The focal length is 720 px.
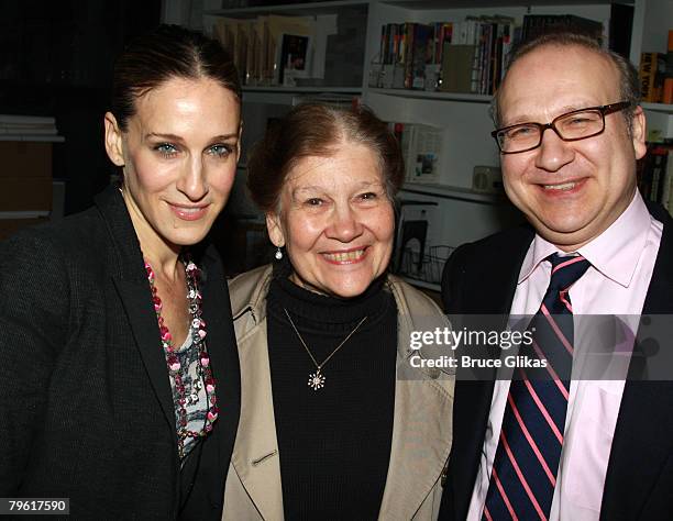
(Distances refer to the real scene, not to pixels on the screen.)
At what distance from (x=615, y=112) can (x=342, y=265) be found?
2.57 ft

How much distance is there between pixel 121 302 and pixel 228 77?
571mm

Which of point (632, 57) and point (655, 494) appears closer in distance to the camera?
point (655, 494)

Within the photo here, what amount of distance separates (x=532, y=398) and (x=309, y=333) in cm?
66

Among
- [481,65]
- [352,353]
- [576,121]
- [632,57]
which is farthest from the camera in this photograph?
[481,65]

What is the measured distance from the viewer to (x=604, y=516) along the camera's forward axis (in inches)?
58.3

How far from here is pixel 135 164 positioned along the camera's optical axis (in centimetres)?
162

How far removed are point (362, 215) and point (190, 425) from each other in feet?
2.32

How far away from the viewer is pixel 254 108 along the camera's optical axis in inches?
191

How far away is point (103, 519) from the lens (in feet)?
4.98

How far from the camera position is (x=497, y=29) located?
362cm

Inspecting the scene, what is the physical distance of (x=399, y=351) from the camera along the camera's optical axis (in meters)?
2.02

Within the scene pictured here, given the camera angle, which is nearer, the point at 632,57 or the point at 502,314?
the point at 502,314

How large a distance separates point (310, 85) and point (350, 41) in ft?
1.31

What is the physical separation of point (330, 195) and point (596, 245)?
691 mm

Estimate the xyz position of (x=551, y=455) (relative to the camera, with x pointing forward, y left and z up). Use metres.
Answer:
(1.60, -0.48, -0.44)

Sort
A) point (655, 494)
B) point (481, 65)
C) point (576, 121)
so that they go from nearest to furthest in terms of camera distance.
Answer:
point (655, 494), point (576, 121), point (481, 65)

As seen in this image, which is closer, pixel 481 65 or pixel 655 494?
pixel 655 494

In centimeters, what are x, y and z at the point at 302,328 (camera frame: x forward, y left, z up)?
(204, 10, -19)

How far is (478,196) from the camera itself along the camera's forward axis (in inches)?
149

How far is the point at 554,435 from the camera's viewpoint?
1.60 m

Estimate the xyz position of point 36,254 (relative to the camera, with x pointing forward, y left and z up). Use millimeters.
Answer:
(1394, 581, 12)

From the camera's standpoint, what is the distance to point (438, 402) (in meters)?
1.97
